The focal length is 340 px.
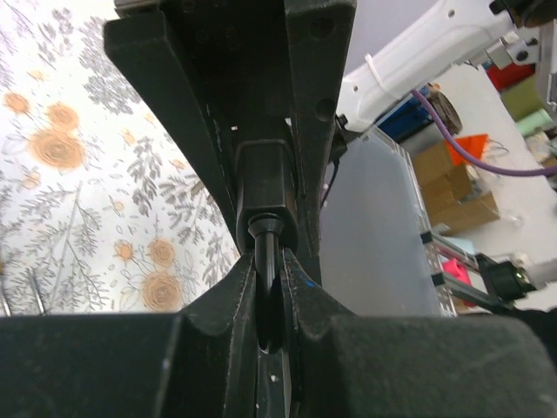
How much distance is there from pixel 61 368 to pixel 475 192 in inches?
89.57

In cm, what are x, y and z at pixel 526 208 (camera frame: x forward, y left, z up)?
(201.7, -152.7, 2.2)

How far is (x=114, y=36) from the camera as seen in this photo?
10.9 centimetres

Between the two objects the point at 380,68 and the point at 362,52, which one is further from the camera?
the point at 362,52

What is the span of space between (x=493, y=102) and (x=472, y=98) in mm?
161

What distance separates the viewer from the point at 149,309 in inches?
12.66

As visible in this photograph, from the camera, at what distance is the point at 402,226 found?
0.801 metres

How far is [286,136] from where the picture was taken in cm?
15.1

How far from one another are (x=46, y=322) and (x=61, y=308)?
0.290m

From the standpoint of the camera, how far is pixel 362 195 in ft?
2.396

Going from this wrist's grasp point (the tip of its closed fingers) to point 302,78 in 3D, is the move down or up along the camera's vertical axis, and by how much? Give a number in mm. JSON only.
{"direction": "up", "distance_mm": 67}

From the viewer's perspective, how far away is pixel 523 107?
93.40 inches

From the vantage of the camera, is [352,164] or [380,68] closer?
[380,68]

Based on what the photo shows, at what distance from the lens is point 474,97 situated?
2.483 metres

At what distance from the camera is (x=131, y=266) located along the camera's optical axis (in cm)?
32.8

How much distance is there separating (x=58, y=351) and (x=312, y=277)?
0.481 meters

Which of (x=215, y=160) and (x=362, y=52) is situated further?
(x=362, y=52)

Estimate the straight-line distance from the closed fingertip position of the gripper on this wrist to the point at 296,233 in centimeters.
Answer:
1.9

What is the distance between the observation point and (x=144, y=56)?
112 mm

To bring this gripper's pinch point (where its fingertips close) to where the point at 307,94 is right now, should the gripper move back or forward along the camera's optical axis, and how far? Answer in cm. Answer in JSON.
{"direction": "back", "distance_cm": 1.8}

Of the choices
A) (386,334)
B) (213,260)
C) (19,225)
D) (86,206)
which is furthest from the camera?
(213,260)

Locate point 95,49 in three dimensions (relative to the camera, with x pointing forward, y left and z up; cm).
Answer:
(41.0, 21.4, 19.8)

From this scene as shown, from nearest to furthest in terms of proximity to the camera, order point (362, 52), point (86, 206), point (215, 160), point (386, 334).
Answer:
1. point (386, 334)
2. point (215, 160)
3. point (86, 206)
4. point (362, 52)

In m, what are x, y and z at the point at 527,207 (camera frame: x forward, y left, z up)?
(2.016, -1.531, 0.027)

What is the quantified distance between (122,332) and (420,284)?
795 millimetres

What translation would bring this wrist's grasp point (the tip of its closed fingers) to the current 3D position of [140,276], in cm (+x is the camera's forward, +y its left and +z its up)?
(18.0, 12.6, -4.4)

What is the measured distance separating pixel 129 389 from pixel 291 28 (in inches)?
4.31
